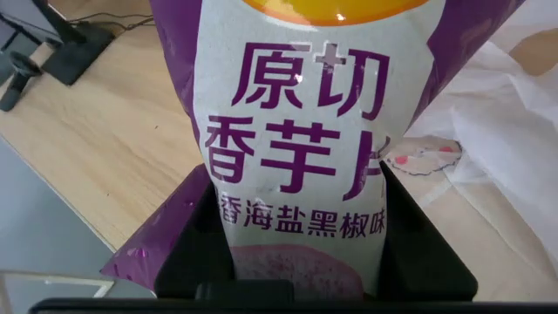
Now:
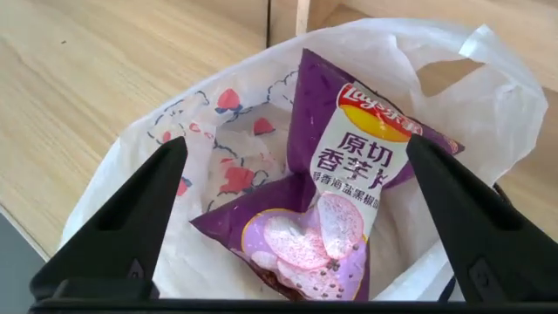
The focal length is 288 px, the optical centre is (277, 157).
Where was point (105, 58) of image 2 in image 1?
[190, 132]
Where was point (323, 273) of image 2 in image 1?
out of view
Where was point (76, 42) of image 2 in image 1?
[166, 124]
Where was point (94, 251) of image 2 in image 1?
on the gripper
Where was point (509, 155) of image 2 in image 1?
out of view
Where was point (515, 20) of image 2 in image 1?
out of view
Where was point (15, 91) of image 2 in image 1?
[134, 180]
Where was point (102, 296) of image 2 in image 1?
on the gripper
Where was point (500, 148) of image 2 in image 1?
out of view
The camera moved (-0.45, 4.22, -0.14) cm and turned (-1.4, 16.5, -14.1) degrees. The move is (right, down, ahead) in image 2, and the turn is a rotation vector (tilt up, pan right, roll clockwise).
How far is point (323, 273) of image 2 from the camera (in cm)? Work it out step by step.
In image 1: out of view, so can't triangulate
Depth ≈ 18.7 cm
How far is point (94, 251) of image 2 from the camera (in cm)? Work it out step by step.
In image 1: it moves with the camera, so can't triangulate
Depth ≈ 7.0 cm
